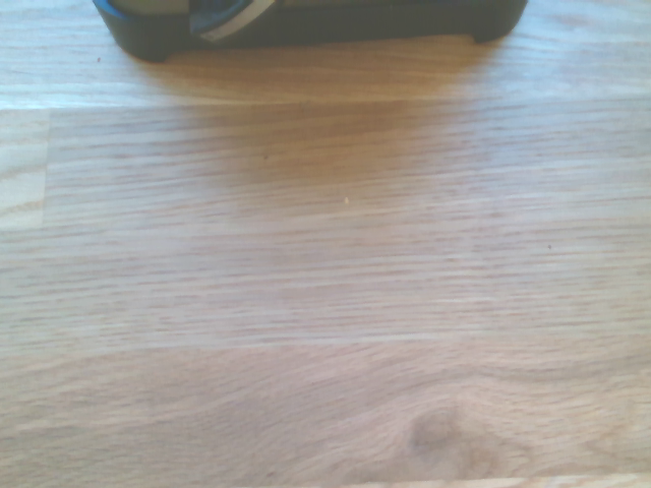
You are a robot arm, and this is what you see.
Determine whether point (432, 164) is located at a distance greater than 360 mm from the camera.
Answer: No.
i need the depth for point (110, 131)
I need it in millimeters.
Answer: 251 mm.
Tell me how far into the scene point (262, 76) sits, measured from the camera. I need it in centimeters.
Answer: 25.6 cm.
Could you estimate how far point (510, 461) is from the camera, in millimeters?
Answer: 225 mm.
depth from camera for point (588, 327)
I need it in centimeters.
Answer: 23.5 cm.
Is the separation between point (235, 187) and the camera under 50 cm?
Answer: Yes.
